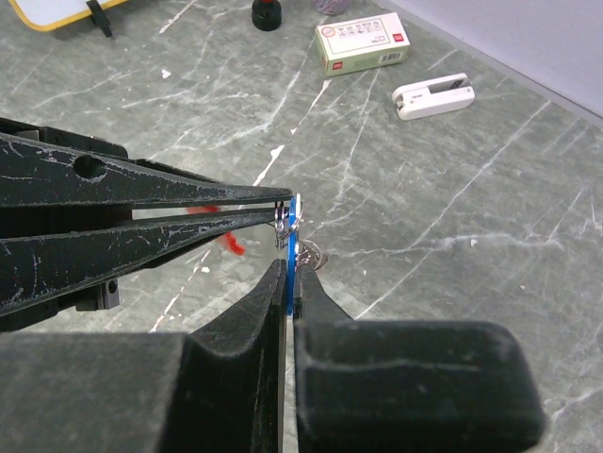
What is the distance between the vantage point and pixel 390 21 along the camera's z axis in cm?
48.0

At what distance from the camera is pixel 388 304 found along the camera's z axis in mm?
414

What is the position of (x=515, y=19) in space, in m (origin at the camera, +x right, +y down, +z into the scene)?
(0.274, -0.270, 0.484)

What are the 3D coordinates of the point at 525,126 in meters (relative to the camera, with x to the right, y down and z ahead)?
(0.295, -0.132, 0.500)

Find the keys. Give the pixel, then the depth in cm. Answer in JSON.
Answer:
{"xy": [294, 227], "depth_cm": 14.7}

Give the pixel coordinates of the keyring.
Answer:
(309, 254)

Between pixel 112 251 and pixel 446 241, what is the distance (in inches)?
15.56

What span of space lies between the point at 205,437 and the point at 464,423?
0.027m

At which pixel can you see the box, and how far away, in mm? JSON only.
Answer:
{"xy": [363, 42], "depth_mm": 468}

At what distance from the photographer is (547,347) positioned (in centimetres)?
41.8

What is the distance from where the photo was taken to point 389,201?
1.477 feet

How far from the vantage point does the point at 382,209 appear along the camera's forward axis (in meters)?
0.446

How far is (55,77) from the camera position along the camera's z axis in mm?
455

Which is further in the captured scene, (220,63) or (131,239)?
(220,63)

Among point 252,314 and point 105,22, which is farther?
point 105,22

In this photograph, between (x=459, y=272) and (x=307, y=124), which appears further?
(x=307, y=124)

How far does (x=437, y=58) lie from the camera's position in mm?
517

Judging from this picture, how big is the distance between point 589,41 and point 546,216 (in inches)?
8.82

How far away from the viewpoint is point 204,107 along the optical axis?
0.462 metres

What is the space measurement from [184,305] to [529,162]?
0.464 m

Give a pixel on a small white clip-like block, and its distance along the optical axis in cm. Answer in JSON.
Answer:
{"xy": [433, 94], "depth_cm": 46.7}
